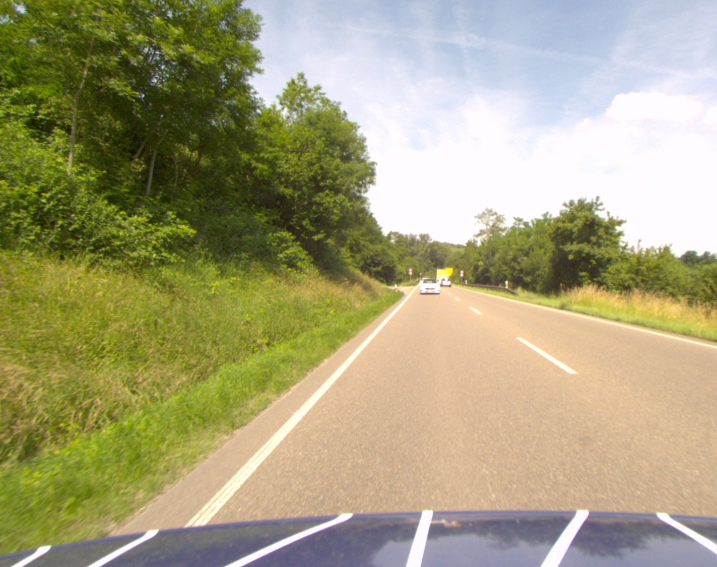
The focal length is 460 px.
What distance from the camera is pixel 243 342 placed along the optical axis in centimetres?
1080

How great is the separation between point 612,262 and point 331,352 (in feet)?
80.9

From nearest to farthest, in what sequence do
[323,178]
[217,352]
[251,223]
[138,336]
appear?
[138,336] → [217,352] → [251,223] → [323,178]

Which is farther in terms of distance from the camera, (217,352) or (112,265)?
(112,265)

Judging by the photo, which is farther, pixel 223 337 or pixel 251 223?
pixel 251 223

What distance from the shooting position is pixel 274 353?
33.2ft

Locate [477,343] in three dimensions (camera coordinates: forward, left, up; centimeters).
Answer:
(1098, -301, -150)

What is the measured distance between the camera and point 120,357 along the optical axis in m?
7.54

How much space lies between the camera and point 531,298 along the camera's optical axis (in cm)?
2798

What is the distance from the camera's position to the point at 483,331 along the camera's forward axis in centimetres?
1343

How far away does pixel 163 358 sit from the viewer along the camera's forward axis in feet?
28.1

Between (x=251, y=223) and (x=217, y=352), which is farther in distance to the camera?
(x=251, y=223)

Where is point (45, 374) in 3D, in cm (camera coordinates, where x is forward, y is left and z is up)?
(644, 382, -113)

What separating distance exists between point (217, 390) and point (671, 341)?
1037cm

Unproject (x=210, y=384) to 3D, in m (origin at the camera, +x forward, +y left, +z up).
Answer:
(8.39, 2.44, -1.74)

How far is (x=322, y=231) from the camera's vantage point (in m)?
26.8

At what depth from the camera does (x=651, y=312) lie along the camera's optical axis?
52.6 feet

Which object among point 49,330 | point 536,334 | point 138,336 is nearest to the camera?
point 49,330

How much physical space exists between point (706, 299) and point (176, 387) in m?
21.5

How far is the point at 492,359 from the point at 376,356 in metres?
2.48

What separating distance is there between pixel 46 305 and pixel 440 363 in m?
6.39

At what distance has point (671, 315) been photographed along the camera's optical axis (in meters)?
15.3

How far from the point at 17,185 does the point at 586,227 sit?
90.2 feet
